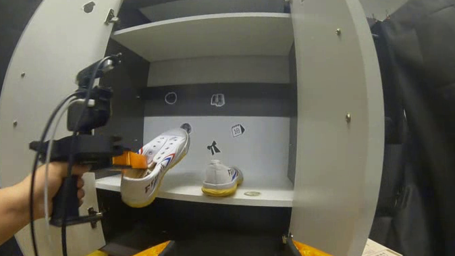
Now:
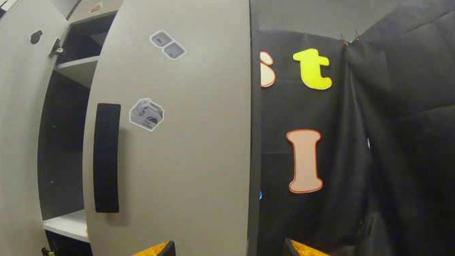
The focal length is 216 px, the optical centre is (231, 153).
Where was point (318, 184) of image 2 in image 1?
hidden
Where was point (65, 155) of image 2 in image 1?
[120, 117]
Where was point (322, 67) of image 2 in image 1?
hidden
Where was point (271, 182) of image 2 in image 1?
hidden
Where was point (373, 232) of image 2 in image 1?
[409, 203]
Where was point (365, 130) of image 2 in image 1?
[401, 101]
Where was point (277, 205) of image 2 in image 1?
hidden
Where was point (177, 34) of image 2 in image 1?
moved
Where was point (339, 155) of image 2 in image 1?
hidden
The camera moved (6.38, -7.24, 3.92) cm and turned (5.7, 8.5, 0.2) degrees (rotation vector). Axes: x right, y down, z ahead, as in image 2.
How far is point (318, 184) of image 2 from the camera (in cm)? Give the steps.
Match in image 1: hidden, so can't triangulate
Depth: about 90.7 cm
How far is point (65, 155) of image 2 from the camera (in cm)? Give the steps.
Match in image 1: (120, 117)
Lens distortion: too large to triangulate
Depth: about 48.3 cm
